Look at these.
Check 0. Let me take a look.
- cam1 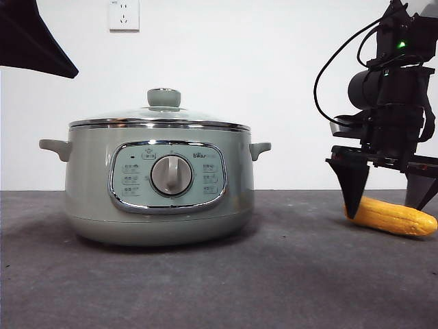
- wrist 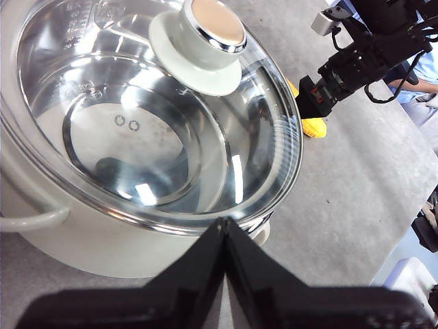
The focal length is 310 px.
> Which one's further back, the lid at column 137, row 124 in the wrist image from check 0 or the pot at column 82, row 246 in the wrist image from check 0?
The lid.
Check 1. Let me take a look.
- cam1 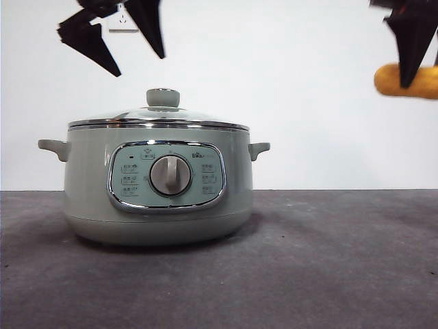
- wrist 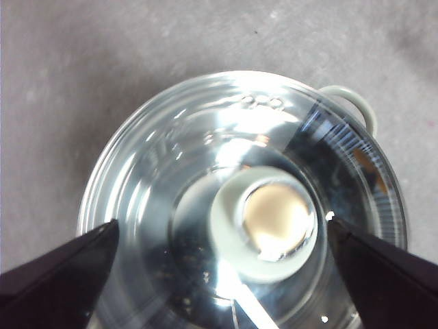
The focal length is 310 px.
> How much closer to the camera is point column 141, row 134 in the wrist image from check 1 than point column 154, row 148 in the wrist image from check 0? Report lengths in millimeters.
75 millimeters.
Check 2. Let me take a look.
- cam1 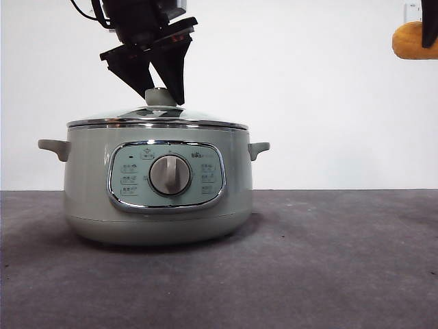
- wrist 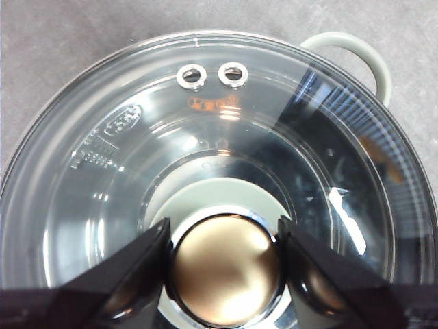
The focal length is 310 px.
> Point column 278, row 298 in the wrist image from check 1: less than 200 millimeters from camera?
No.
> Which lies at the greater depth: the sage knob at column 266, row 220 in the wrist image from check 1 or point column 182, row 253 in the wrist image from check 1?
Point column 182, row 253 in the wrist image from check 1.
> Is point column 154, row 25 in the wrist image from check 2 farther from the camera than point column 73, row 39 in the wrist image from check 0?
Yes.
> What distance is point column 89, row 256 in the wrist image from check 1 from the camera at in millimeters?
104 millimeters.
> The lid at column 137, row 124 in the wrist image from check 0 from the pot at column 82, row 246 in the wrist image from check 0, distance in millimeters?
148 millimeters.
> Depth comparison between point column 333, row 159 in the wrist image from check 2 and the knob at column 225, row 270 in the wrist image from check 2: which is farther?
Point column 333, row 159 in the wrist image from check 2.
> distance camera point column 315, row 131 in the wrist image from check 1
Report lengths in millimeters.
285 millimeters.
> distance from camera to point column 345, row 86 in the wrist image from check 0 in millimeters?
439 millimeters.
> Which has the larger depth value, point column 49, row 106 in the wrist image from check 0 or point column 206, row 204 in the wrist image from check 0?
Point column 206, row 204 in the wrist image from check 0.
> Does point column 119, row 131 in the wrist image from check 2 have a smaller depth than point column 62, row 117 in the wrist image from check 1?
Yes.
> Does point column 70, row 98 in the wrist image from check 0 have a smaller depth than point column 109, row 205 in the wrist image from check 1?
No.
